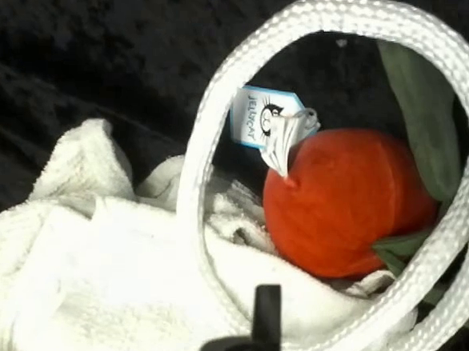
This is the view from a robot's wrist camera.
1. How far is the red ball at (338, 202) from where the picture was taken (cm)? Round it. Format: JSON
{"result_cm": 25}
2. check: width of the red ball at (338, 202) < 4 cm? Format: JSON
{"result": false}
